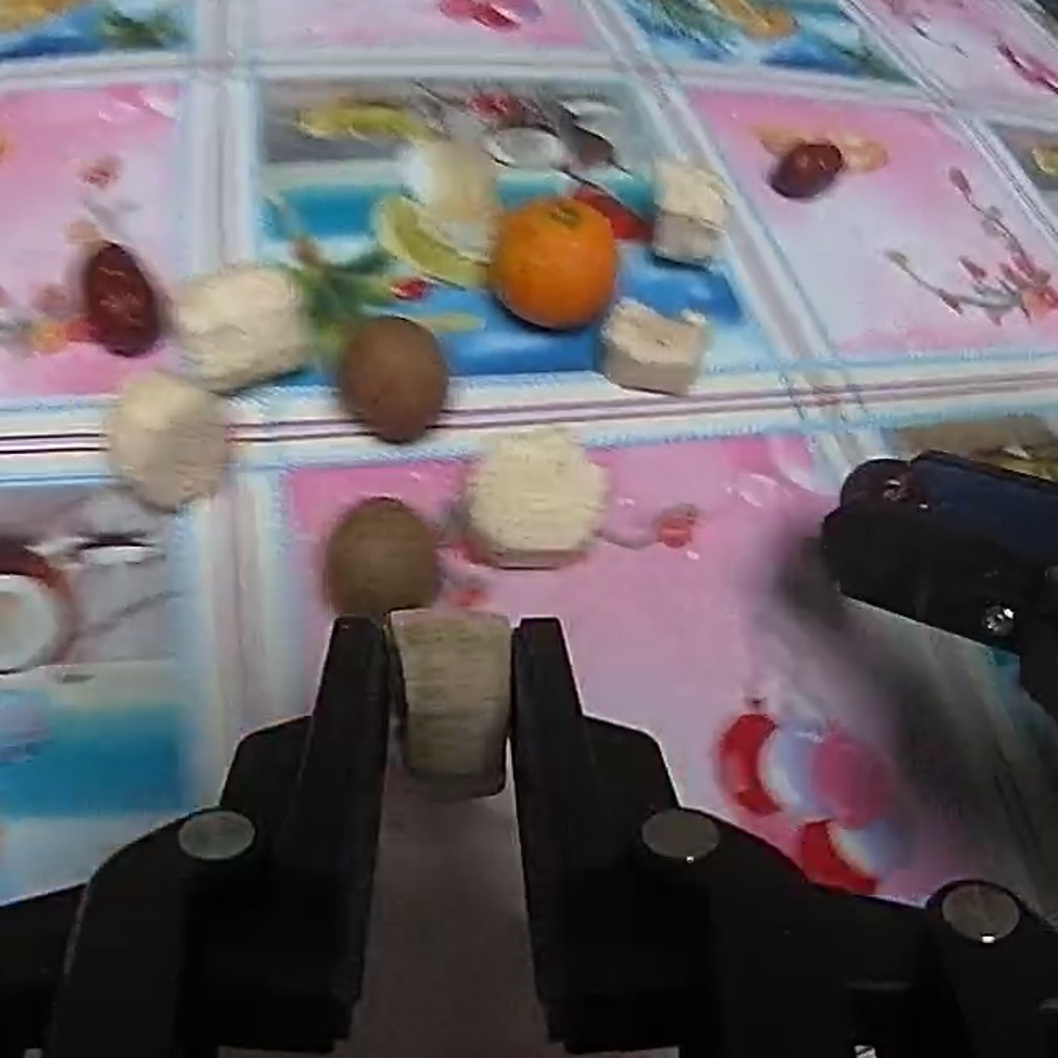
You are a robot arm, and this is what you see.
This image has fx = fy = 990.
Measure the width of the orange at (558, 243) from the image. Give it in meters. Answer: About 0.03 meters
